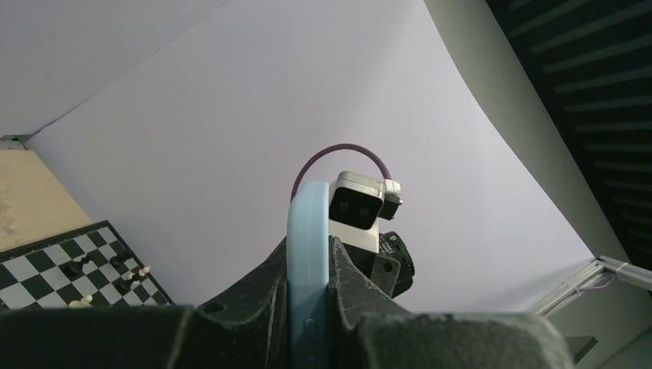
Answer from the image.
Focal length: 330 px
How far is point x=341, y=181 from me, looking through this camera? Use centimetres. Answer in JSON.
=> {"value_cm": 28.0}
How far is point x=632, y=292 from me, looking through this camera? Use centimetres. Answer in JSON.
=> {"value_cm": 254.5}
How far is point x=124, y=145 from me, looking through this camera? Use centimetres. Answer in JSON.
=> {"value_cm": 74.2}
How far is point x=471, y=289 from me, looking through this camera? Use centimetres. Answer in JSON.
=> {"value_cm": 83.4}
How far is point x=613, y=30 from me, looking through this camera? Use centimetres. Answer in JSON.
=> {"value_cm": 164.3}
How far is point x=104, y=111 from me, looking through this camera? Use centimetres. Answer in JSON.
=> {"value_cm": 73.3}
